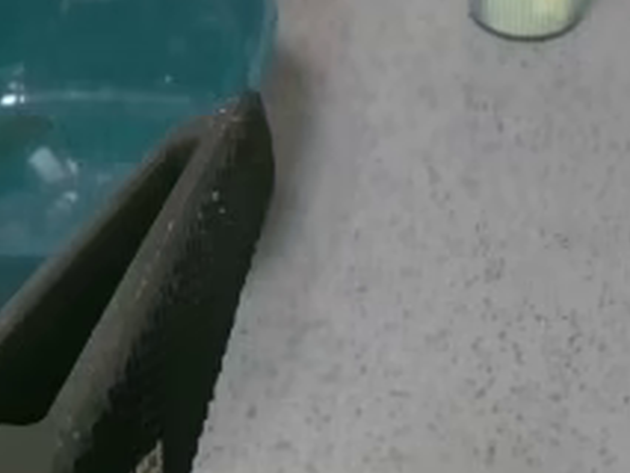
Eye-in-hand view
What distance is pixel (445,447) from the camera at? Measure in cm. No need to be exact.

Depth: 38 centimetres.

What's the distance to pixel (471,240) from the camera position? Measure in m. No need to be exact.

That's 0.45 metres.

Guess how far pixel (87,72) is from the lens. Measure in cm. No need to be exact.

It's about 55 centimetres away.

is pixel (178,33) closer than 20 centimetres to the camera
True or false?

false

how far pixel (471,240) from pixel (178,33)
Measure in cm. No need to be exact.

Around 19 centimetres.

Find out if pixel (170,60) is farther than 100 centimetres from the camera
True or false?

false

